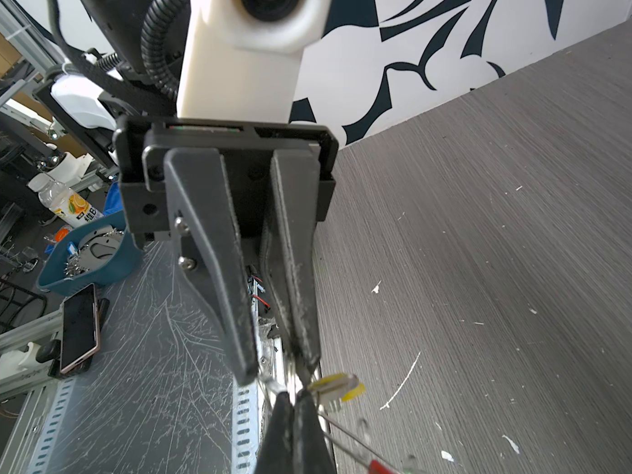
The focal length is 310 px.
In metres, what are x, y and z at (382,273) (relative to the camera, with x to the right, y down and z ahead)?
(0.095, 0.050, 0.457)

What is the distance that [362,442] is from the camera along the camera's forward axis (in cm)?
34.5

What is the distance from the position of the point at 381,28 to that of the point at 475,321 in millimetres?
501

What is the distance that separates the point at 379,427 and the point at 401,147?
1.453 ft

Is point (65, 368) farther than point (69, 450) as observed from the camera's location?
Yes

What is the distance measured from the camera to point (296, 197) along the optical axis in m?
0.12

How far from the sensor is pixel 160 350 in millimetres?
506

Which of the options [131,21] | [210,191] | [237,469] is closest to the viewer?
[210,191]

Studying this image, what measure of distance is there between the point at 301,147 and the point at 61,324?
717 millimetres

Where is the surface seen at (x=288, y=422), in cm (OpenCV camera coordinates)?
(-0.7, 4.5, 7.9)

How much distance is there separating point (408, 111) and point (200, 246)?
0.70 meters

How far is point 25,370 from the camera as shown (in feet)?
1.83

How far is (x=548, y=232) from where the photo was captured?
1.353 ft

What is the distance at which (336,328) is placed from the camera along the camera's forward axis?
1.418ft

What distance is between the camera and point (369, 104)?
67.0cm

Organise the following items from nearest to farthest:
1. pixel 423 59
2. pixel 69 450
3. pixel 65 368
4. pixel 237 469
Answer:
pixel 237 469 → pixel 69 450 → pixel 65 368 → pixel 423 59

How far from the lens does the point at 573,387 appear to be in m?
0.32

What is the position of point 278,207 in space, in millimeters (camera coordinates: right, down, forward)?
(-15, -11, 118)

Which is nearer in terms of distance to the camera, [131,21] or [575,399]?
[131,21]

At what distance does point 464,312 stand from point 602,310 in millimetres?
130

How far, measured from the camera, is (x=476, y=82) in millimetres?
679

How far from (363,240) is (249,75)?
40.3 centimetres
